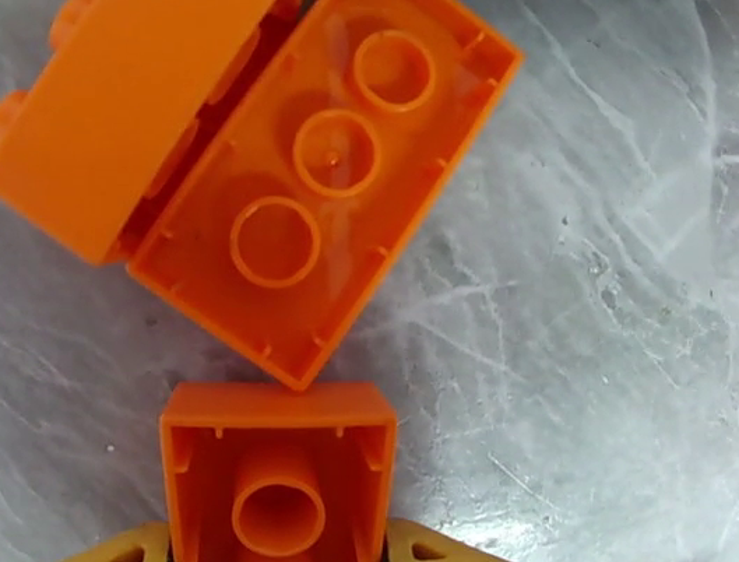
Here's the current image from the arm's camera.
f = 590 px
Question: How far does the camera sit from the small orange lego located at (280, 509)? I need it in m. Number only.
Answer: 0.078

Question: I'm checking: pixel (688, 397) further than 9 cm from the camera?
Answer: yes

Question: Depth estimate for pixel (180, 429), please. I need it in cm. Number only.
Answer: 7.6

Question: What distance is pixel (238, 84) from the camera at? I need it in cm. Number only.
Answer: 8.2

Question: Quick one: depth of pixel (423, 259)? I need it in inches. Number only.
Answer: 4.0

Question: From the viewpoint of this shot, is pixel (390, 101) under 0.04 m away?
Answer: no

